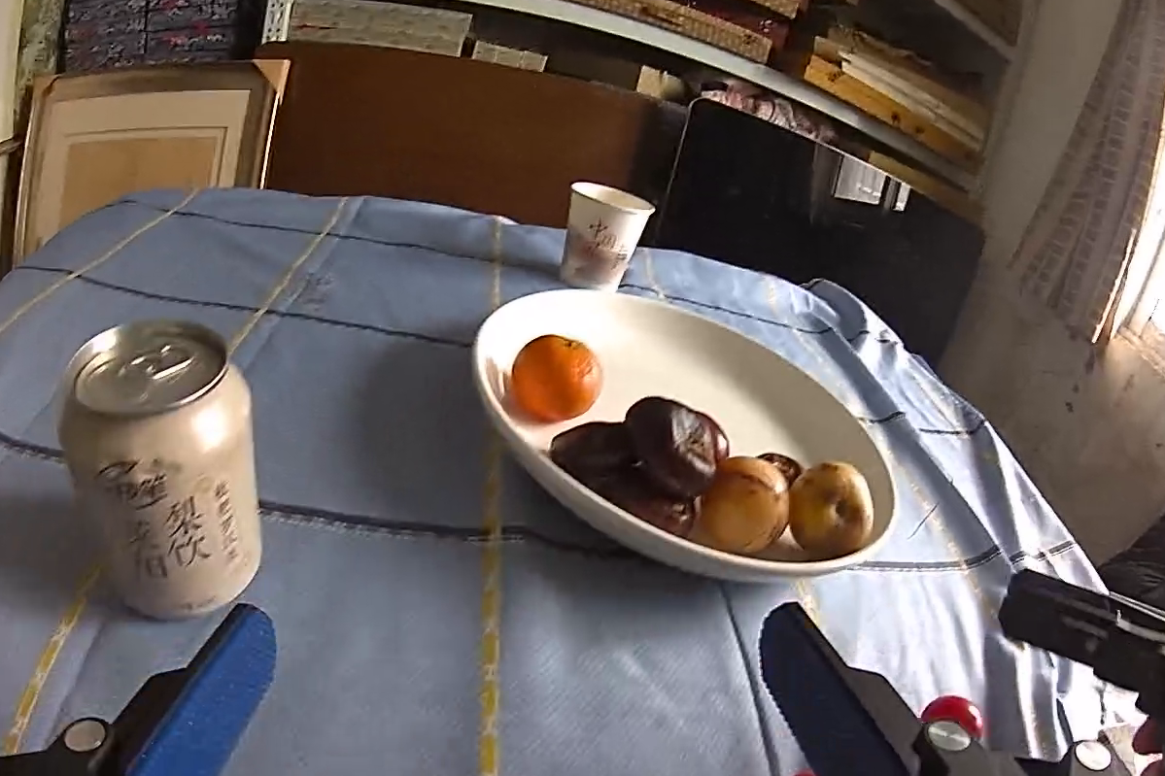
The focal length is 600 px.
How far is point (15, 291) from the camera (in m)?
0.296
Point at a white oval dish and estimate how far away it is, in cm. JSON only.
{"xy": [651, 346], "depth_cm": 41.0}
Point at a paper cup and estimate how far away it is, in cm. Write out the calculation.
Location: (608, 219)
Edge pixels: (566, 232), (637, 242)
Span in pixels = sqrt((637 - 566)^2 + (242 - 232)^2) = 72 px
True span: about 6.0 cm
Distance = focal length * true span / span in pixels = 600 * 6.0 / 72 = 50.0 cm
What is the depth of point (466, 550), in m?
0.243
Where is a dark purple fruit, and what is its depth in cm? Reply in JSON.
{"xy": [672, 438], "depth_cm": 23.9}
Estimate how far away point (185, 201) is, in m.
0.485
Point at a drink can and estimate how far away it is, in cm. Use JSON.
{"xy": [154, 416], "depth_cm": 13.9}
